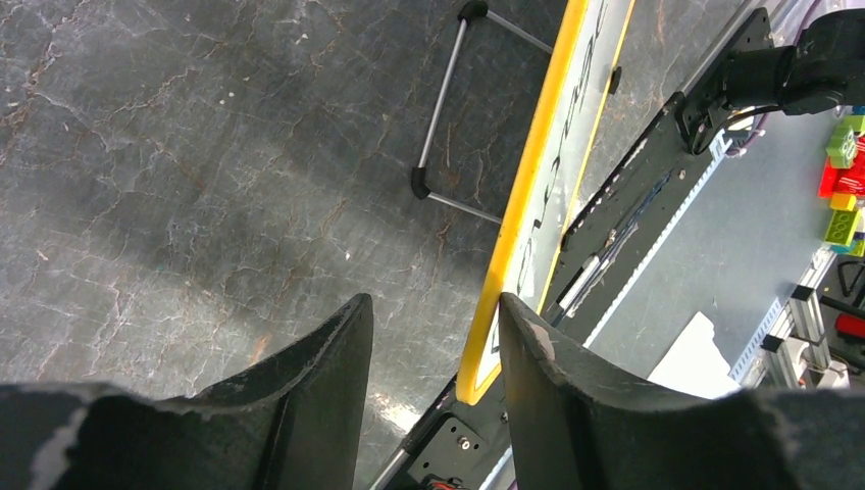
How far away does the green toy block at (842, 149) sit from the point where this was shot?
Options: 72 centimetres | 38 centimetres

72 centimetres

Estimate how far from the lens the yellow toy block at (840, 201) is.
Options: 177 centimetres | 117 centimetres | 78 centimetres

78 centimetres

